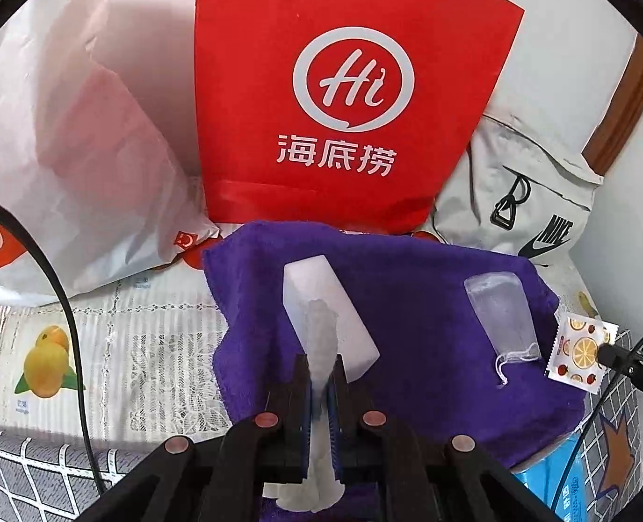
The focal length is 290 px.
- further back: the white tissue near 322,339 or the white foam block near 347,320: the white foam block
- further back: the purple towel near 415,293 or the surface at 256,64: the purple towel near 415,293
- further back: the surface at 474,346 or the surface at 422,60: the surface at 474,346
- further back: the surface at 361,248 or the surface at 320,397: the surface at 361,248
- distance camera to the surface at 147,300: 8.2 in
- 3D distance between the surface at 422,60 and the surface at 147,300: 11.2 in
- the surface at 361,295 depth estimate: 9.7 in
